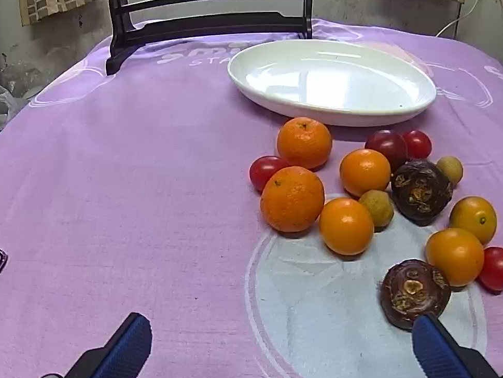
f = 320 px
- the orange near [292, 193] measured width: 39 mm
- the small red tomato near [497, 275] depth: 174 mm
